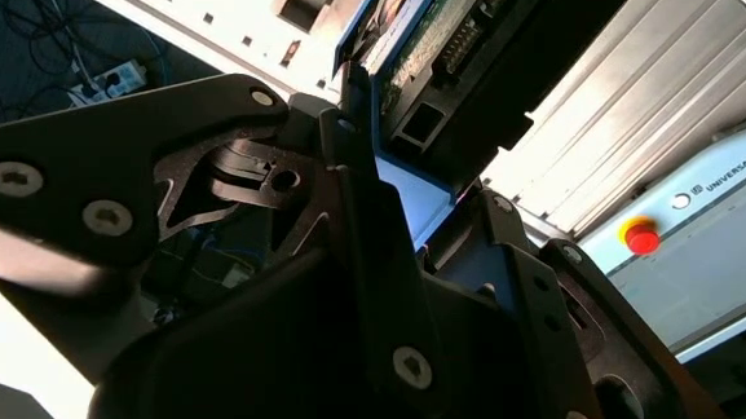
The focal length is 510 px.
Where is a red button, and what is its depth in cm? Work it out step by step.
Position in the image: (640, 237)
Edge pixels: (625, 239), (658, 239)
Span in pixels = 658 - 625 = 33 px
True span ≈ 3.0 cm
Distance from the camera = focal length · true span / span in pixels = 510 · 3.0 / 33 = 46.4 cm
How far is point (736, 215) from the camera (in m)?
0.498
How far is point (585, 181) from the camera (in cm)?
52.9
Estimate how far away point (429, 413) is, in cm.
6.4
